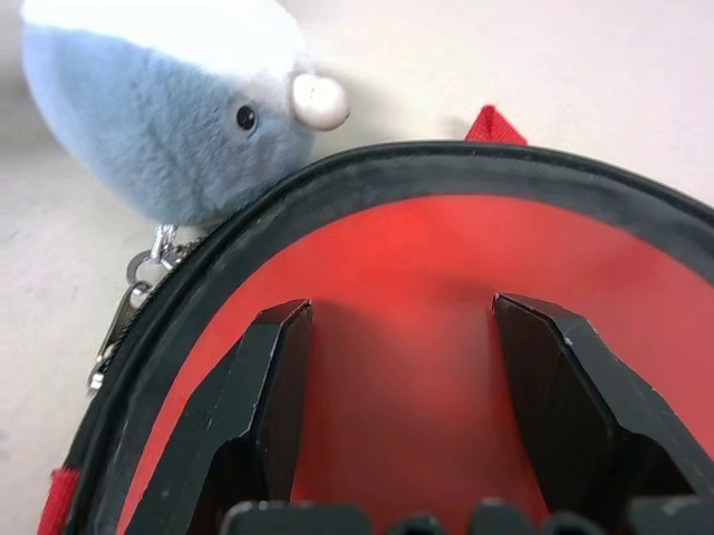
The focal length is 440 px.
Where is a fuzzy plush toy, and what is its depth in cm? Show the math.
Position in the image: (169, 122)
Opposite edges: (41, 113), (348, 113)
Size in the image = 348 - 41 = 307 px
Physical size ~ 7.3 cm
Distance = focal length * physical size / size in the image = 440 * 7.3 / 307 = 10.5 cm
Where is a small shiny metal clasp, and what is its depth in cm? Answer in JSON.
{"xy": [141, 273], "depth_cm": 13.2}
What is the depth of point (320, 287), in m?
0.12
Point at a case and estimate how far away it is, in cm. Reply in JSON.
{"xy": [447, 289], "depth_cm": 11.5}
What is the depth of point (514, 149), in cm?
13.3
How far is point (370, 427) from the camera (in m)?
0.10
